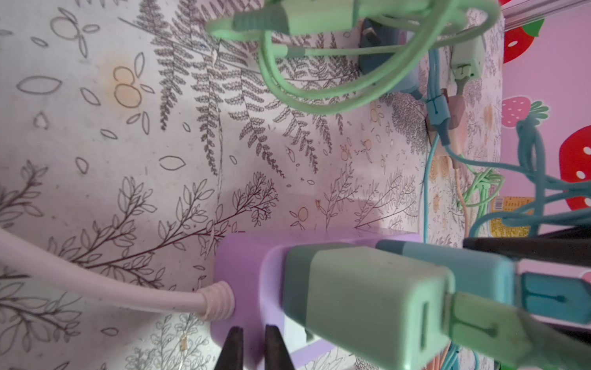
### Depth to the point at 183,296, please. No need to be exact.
~9 centimeters

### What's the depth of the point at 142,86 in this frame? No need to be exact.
~9 centimeters

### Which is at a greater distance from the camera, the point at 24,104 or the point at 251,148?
the point at 251,148

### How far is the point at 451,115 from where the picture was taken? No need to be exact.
~29 centimeters

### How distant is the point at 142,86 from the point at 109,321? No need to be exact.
~8 centimeters

